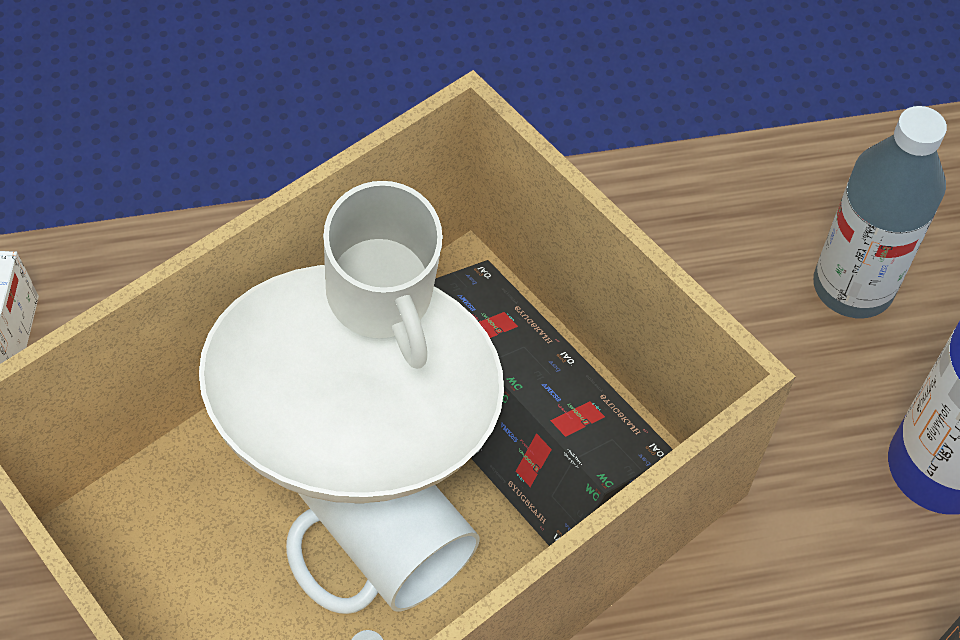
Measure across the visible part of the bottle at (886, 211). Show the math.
Physical size ≈ 6.0 cm
Edge pixels: (844, 192), (926, 230)
Size in pixels = √((926 − 844)² + (230 − 192)²) = 90 px
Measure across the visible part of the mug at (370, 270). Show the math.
Physical size ≈ 6.6 cm
Edge pixels: (325, 265), (434, 279)
Size in pixels = √((434 − 325)² + (279 − 265)²) = 110 px
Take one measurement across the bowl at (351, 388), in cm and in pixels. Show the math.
Physical size ≈ 18.5 cm
Edge pixels: (201, 358), (497, 417)
Size in pixels = √((497 − 201)² + (417 − 358)²) = 302 px
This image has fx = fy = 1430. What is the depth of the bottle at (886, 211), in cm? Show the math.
Depth = focal length × physical size / size in pixels = 1430 × 6.0 / 90 = 95.3 cm
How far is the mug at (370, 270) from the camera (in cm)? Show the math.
Depth = focal length × physical size / size in pixels = 1430 × 6.6 / 110 = 85.8 cm
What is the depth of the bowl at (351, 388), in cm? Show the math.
Depth = focal length × physical size / size in pixels = 1430 × 18.5 / 302 = 87.6 cm
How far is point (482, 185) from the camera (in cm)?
102.3
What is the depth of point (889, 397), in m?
1.020
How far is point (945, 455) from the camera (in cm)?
91.4
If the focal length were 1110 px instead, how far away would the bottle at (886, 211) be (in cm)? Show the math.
Depth = focal length × physical size / size in pixels = 1110 × 6.0 / 90 = 74.0 cm
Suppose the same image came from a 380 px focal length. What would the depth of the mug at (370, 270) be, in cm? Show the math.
Depth = focal length × physical size / size in pixels = 380 × 6.6 / 110 = 22.8 cm
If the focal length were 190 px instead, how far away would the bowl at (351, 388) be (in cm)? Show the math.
Depth = focal length × physical size / size in pixels = 190 × 18.5 / 302 = 11.6 cm
